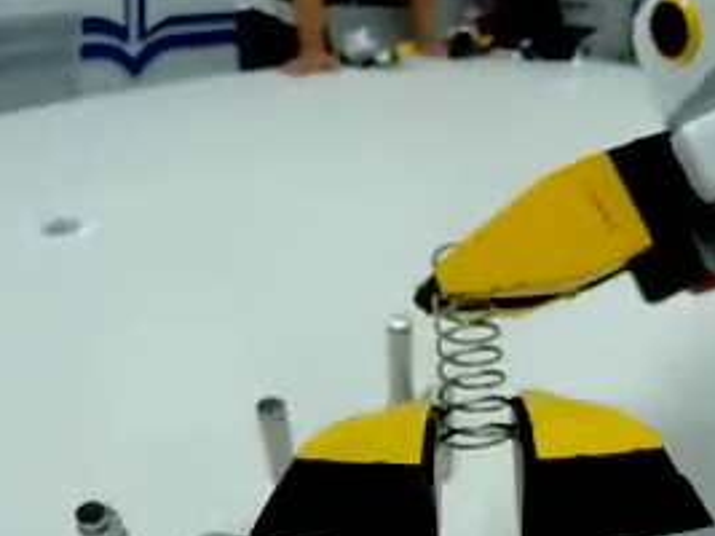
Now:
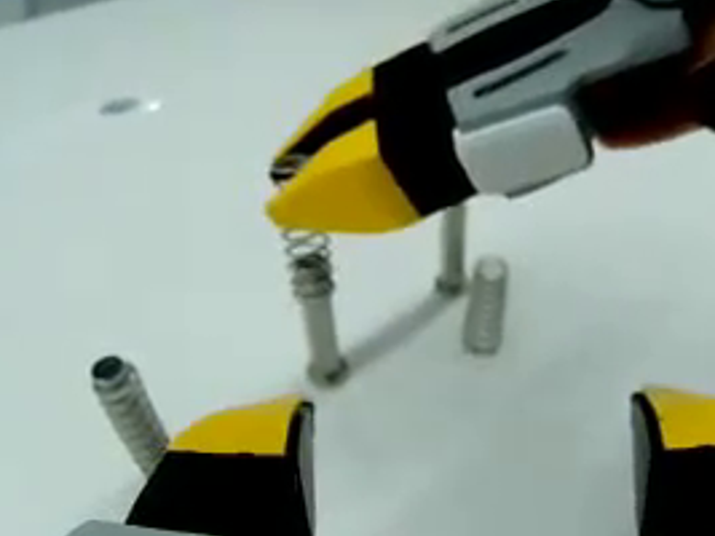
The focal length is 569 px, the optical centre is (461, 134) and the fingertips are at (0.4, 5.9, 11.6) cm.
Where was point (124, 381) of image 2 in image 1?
[107, 525]
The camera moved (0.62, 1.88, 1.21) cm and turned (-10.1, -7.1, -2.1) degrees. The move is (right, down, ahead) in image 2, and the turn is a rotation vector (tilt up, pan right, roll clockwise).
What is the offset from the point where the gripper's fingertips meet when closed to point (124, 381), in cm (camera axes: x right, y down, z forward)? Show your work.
Match in image 1: (107, 525)
Lens distortion: too large to triangulate
Depth: about 13.3 cm
Right of the camera: about -9.8 cm
Down from the camera: about 7.2 cm
Offset = (right, down, depth) - fingertips = (-9.8, 7.2, 13.3) - (0.4, 5.9, 11.6) = (-10.2, 1.3, 1.7) cm
Between the fingers? no
